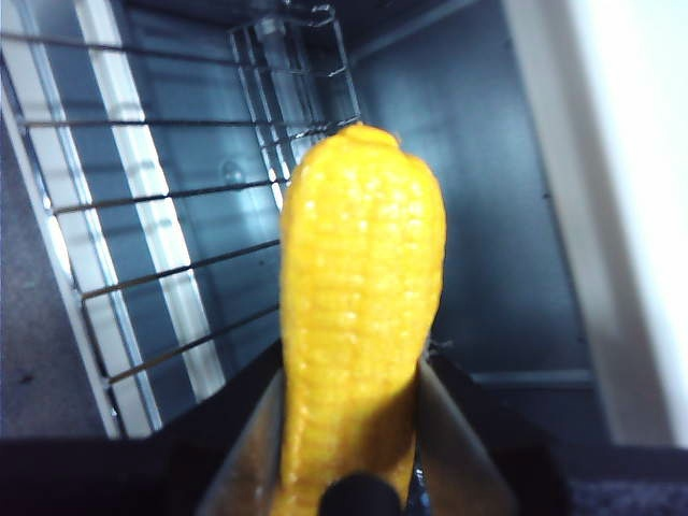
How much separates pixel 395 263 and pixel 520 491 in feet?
0.153

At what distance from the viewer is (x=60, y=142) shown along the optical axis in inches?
7.49

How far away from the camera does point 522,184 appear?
29.6 centimetres

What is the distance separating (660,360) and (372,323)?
6.6 centimetres

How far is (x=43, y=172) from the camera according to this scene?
0.184 metres

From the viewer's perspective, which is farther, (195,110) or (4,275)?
(195,110)

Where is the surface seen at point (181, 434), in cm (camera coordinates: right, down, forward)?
(-2.8, 2.9, 8.0)

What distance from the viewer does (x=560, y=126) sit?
0.368 ft

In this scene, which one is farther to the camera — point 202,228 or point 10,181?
point 202,228

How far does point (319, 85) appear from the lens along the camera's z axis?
0.302 metres

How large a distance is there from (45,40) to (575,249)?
20.3cm

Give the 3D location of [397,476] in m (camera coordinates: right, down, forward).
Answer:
(0.010, 0.050, 0.111)

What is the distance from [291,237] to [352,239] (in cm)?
1.3

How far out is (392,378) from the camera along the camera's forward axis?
0.106 m

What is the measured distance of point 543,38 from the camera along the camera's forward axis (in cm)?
11.1

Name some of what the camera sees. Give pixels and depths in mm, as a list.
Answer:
- corn (360,313): 101 mm

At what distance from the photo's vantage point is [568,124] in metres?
0.111

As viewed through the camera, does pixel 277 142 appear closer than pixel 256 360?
No
